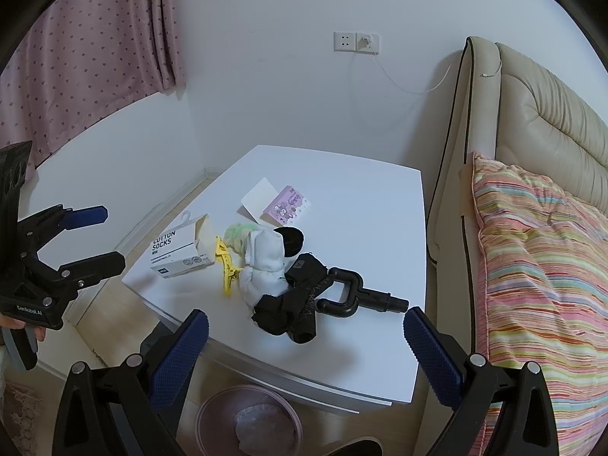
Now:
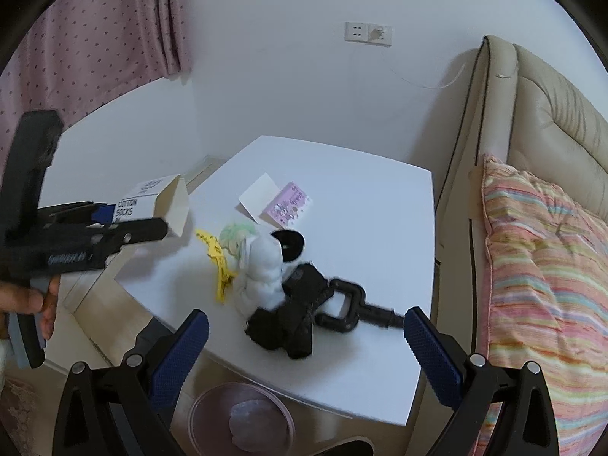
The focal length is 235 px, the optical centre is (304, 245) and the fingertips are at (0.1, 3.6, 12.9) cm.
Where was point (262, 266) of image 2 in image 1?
[266, 257]
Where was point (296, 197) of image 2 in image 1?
[293, 198]
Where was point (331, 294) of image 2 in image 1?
[331, 282]
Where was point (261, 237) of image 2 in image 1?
[264, 231]
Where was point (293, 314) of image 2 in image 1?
[297, 298]
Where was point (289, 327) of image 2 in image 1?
[293, 310]
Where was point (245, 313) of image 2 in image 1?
[251, 301]
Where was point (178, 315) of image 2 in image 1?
[183, 311]
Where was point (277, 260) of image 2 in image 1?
[280, 252]
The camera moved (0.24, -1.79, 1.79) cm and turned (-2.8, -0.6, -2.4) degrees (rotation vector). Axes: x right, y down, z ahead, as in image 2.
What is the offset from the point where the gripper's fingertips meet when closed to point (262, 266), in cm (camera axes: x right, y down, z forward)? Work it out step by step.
In image 1: (266, 257)
Lens distortion: small
Corrected for the turn = (266, 257) rotated by (2.8, 0.6, 2.4) degrees = (268, 244)
Disparity in y = 244 - 266 = -22 px
Pixels from centre = 244 - 245 = -1 px
Depth = (focal length * move down - pixels from centre * move ahead) / disparity = (235 * (-1.79) - (-1) * 1.79) / (-22) = (-420.65 - (-1.79)) / (-22) = -418.86 / (-22) = 19.0 cm
Right of the camera = (x - centre x) * depth / focal length = (262 - 304) * 19.0 / 235 = -3.4 cm
Down from the camera = (y - centre y) * depth / focal length = (266 - 245) * 19.0 / 235 = 1.7 cm
From the fingertips = (right, down, depth) - fingertips = (-3.4, 1.7, 19.0) - (0.1, 3.6, 12.9) = (-3.5, -1.9, 6.1) cm
If I closed now, would that point be between the fingertips? no
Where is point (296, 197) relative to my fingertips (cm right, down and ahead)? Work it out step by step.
In image 1: (293, 198)
Lens distortion: small
Corrected for the turn = (293, 198) rotated by (2.8, 0.6, 2.4) degrees = (298, 186)
Disparity in y = 186 - 197 = -11 px
Pixels from centre = 186 - 245 = -59 px
Depth = (focal length * move down - pixels from centre * move ahead) / disparity = (235 * (-1.79) - (-59) * 1.79) / (-11) = (-420.65 - (-105.61)) / (-11) = -315.04 / (-11) = 28.6 cm
Right of the camera ≈ -1.0 cm
Down from the camera ≈ -6.0 cm
From the fingertips = (right, down, depth) - fingertips = (-1.0, -6.0, 28.6) - (0.1, 3.6, 12.9) = (-1.1, -9.6, 15.7) cm
If I closed now, would that point be between the fingertips? no
